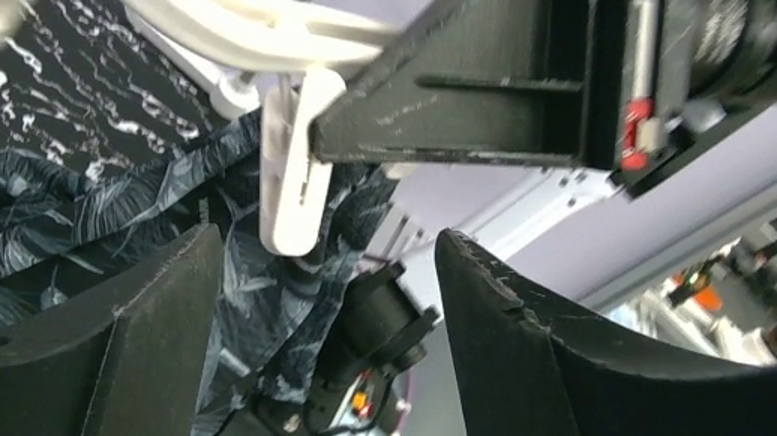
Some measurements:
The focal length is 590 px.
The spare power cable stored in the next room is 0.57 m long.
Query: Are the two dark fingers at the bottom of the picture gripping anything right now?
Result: No, the fingers are apart and don't appear to be gripping anything.
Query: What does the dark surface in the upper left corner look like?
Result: It is black with white, marble-like veins.
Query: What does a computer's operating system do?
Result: It manages the computer's hardware and lets other programs run on it.
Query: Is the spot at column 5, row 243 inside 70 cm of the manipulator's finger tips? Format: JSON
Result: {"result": true}
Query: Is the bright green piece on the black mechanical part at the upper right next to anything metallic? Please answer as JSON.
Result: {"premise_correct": false, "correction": "The bright piece on the black part is red, not green.", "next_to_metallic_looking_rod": true}
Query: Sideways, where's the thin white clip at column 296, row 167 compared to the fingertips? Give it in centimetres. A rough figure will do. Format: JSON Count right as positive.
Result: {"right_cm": -1}
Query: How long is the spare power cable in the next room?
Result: The spare power cable is 0.57 m long.
